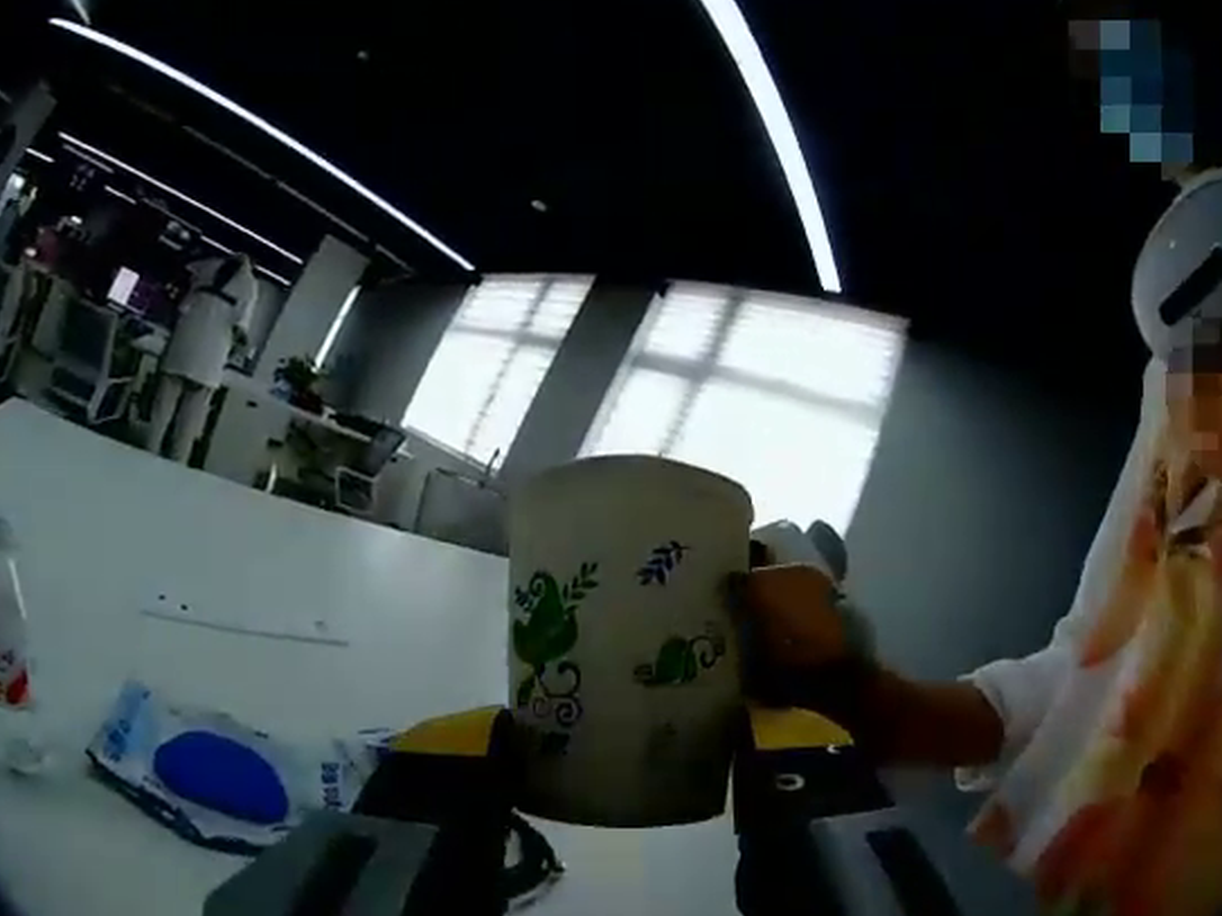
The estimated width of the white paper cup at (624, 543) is 5cm.
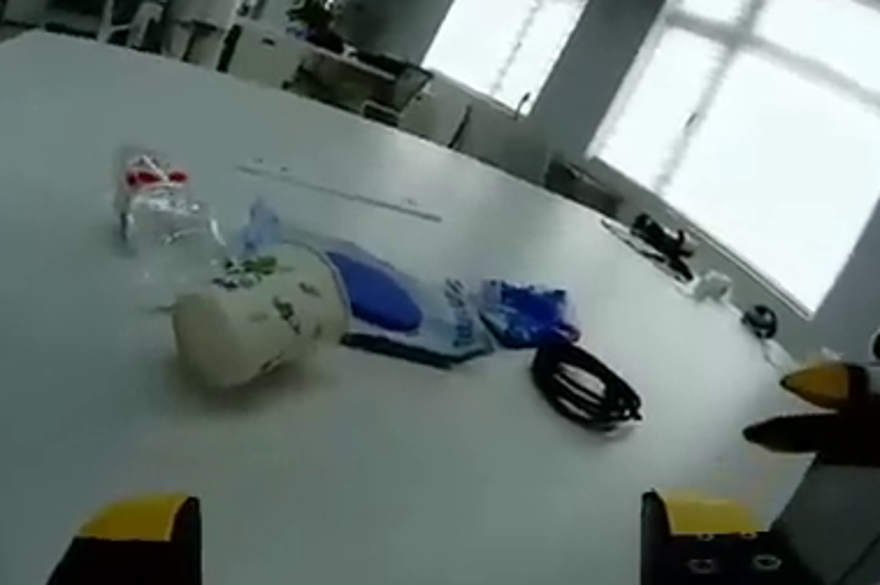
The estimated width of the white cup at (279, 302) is 6cm.
